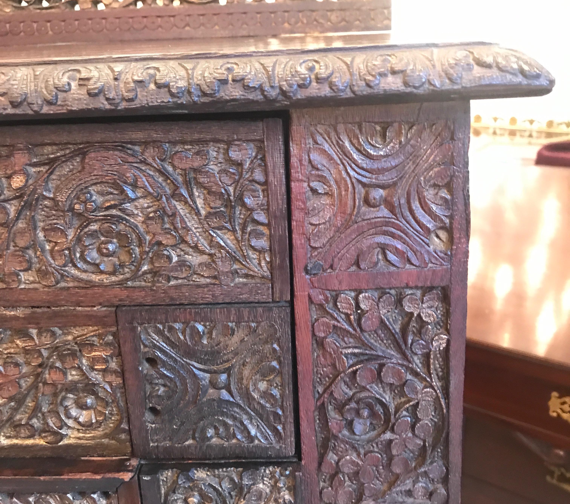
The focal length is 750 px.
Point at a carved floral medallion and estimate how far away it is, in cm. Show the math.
Location: (379, 197)
Opposite edges: (316, 273), (443, 121)
Apparent size = √((443 − 316)² + (273 − 121)²) = 198 px
Physical size ≈ 12.6 cm
Distance from the camera = focal length × physical size / apparent size = 750 × 12.6 / 198 = 47.7 cm
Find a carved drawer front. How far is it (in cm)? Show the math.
Location: (208, 381)
Opposite edges: (125, 360), (290, 403)
Apparent size = √((290 − 125)² + (403 − 360)²) = 171 px
Physical size ≈ 11.7 cm
Distance from the camera = focal length × physical size / apparent size = 750 × 11.7 / 171 = 51.3 cm
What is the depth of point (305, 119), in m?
0.47
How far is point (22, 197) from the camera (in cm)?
48.9
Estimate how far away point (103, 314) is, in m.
0.51
